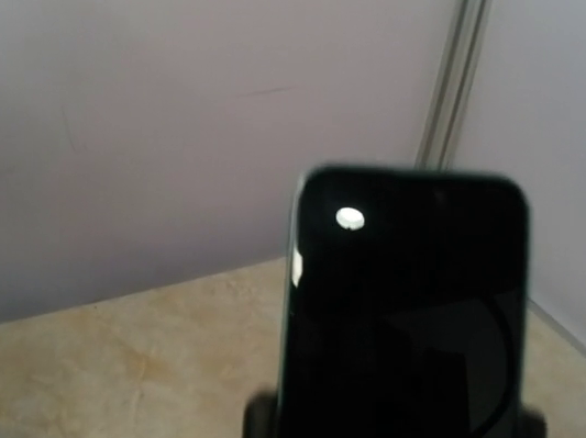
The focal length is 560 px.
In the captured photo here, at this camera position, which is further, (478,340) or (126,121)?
(126,121)

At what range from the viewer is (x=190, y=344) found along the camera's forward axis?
1.605 feet

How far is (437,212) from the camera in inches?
6.27

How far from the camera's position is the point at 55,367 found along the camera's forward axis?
44.2 centimetres

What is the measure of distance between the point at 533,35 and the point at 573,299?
0.292 metres

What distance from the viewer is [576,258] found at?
1.872ft

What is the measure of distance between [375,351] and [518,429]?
4.9 cm

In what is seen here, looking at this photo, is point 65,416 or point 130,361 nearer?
point 65,416

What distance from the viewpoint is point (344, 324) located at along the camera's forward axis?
0.514 feet

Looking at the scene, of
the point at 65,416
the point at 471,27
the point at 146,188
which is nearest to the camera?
the point at 65,416

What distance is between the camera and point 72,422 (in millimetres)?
401

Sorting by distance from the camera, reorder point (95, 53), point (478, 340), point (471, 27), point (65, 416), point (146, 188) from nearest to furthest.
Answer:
point (478, 340) < point (65, 416) < point (95, 53) < point (146, 188) < point (471, 27)

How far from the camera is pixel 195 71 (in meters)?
0.494

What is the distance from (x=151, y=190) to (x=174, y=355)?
163 millimetres

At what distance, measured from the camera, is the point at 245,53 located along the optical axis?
51.0 cm

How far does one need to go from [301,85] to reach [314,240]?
428 millimetres

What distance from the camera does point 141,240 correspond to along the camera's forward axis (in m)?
0.564

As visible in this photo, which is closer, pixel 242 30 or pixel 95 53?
pixel 95 53

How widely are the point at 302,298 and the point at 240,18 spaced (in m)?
0.392

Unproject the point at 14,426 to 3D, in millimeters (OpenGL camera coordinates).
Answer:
(-212, -160, -388)

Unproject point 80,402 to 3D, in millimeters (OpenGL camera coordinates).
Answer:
(-168, -147, -418)

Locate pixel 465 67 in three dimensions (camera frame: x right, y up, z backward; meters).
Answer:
(0.205, 0.180, -0.639)

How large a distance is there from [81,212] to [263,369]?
224mm
